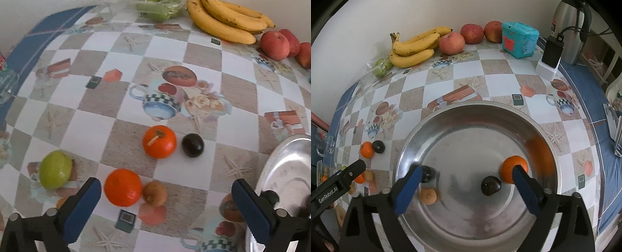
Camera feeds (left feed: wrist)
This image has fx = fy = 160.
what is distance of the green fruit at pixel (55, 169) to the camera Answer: Around 14.5 cm.
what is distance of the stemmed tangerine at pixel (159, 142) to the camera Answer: Around 15.9 cm.
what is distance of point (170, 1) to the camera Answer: Around 28.3 cm.
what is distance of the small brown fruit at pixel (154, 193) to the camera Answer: Around 14.5 cm.
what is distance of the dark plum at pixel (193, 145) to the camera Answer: Around 16.6 cm.
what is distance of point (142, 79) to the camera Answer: Around 23.2 cm.
